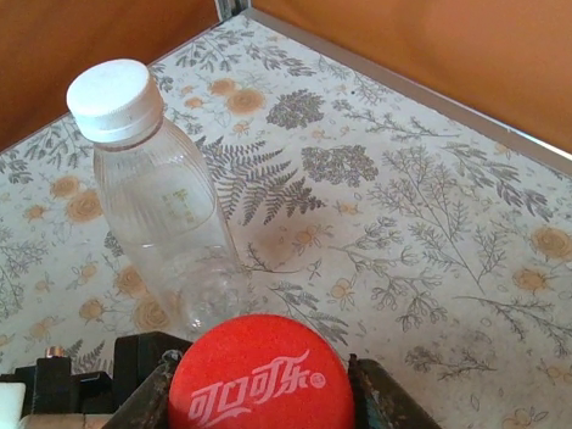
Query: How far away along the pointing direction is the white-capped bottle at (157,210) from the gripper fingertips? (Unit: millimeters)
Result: 157 millimeters
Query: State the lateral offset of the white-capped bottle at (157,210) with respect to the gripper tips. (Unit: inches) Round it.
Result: 2 inches left
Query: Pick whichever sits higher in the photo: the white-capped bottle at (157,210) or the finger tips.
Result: the white-capped bottle at (157,210)
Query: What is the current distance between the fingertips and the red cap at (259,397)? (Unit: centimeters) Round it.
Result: 2 centimeters
